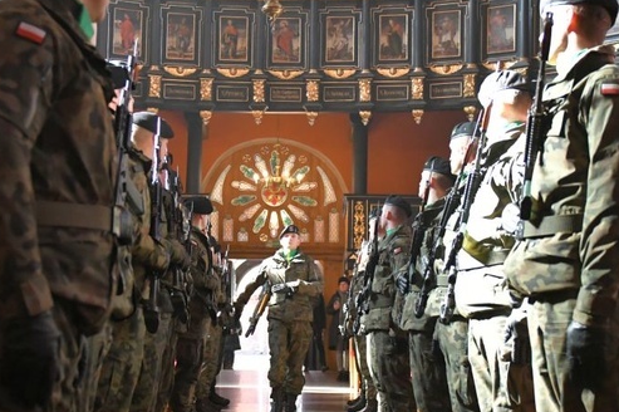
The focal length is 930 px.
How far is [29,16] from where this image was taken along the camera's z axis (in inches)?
81.2

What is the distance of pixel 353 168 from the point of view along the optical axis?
16.5 metres

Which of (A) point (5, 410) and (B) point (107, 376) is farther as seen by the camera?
(B) point (107, 376)

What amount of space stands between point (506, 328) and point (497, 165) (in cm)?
82

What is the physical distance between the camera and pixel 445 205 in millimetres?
5094

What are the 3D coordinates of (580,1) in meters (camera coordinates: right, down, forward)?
(0.91, -0.69, 3.15)

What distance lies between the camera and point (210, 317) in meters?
7.80

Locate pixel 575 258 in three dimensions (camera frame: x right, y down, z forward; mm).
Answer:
(816, 160, 2857)

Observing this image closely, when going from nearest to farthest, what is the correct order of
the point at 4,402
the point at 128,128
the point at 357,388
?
the point at 4,402, the point at 128,128, the point at 357,388

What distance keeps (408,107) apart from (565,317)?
12214 mm

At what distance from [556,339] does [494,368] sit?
0.83 m

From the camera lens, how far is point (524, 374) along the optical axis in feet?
11.6

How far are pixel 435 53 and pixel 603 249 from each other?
12.4 meters

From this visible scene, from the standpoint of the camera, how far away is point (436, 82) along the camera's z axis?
14.8 metres

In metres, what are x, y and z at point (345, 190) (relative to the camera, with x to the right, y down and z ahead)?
(0.70, -0.30, 17.74)

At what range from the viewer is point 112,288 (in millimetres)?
2205

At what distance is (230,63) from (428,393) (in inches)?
419

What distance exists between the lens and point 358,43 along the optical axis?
1506 centimetres

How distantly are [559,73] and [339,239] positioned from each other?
1468 cm

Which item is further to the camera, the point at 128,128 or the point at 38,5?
the point at 128,128

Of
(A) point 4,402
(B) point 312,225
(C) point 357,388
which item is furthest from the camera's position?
(B) point 312,225

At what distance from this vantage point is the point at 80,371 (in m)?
2.26

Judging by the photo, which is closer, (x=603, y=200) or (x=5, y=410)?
(x=5, y=410)
